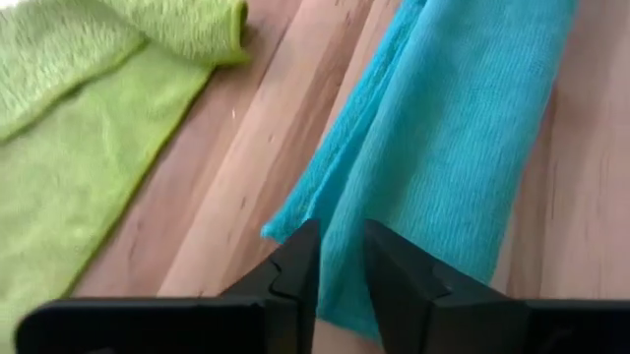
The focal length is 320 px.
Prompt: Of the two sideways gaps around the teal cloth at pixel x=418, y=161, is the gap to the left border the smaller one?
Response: No

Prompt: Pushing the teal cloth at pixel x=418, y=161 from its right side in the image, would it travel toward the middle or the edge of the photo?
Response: The middle

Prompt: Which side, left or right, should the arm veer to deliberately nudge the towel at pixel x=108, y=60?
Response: Left

